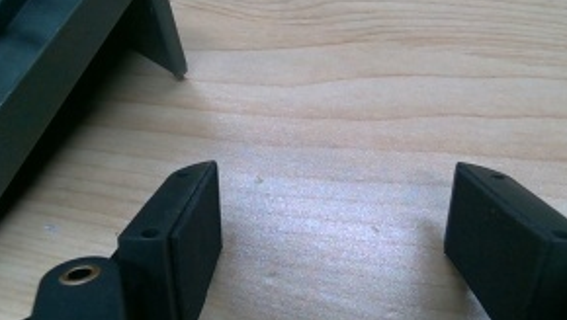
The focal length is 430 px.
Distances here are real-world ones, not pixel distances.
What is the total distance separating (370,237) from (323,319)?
24mm

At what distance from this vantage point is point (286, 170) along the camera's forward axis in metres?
0.117

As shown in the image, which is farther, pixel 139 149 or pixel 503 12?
pixel 503 12

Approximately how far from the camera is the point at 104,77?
137mm

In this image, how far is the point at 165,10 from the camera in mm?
114

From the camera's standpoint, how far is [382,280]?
0.329ft

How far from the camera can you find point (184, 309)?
0.214 feet

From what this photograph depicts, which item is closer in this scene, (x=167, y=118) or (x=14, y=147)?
(x=14, y=147)

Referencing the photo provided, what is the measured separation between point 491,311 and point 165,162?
8.8 cm

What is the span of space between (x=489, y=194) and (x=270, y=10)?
10.3 cm

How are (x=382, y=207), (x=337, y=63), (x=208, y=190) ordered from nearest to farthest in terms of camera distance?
1. (x=208, y=190)
2. (x=382, y=207)
3. (x=337, y=63)

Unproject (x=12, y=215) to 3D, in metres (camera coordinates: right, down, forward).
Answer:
(-0.070, 0.015, 0.112)

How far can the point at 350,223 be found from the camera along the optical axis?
0.108 metres

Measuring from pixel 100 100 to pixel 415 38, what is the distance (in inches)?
4.04

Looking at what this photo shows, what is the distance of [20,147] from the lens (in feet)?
0.332

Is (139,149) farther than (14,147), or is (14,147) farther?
(139,149)

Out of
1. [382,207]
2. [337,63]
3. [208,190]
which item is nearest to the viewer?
[208,190]

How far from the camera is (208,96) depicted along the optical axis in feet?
0.431

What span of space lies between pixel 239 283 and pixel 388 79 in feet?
0.253

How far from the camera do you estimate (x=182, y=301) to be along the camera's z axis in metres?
0.064

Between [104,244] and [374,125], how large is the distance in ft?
0.261

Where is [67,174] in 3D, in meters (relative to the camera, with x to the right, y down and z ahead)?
(-0.059, 0.004, 0.119)

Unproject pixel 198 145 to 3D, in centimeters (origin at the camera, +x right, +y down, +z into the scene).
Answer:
(-2.4, -0.4, 12.2)
